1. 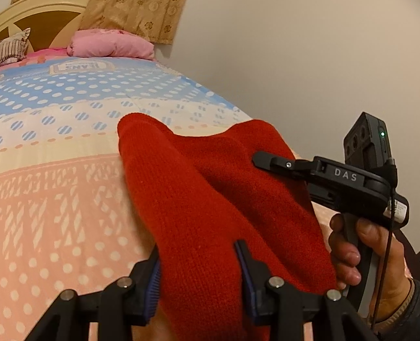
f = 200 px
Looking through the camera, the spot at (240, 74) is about 167.7 centimeters away.
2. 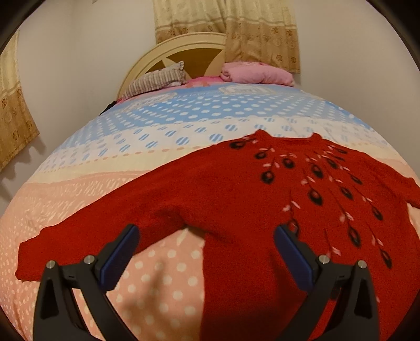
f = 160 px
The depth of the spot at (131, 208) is 20.2 centimeters.
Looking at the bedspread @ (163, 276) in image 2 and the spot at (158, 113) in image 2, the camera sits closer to the bedspread @ (163, 276) in image 2.
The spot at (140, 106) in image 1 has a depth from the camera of 44.6 centimeters.
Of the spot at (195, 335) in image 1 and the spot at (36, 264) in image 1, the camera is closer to the spot at (195, 335) in image 1.
